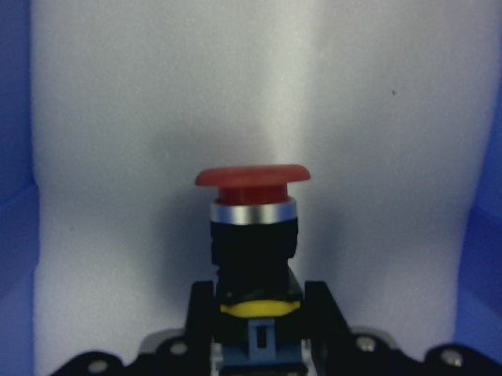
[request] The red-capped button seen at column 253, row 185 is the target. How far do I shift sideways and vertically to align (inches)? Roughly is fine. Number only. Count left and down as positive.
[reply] [0, -2]
